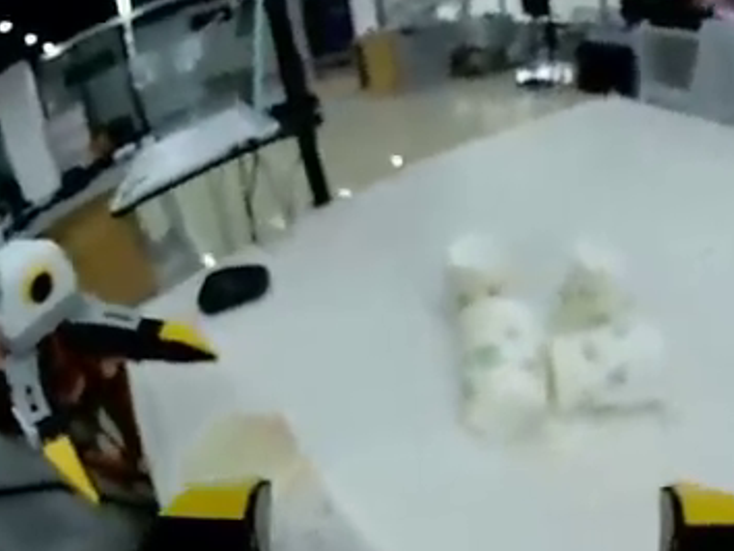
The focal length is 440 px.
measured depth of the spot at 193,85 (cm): 503.7
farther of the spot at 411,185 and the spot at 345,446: spot at 411,185
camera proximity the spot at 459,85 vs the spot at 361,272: spot at 361,272
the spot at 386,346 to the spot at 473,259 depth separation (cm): 6.6
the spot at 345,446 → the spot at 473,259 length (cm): 17.3
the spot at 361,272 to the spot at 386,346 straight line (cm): 13.5
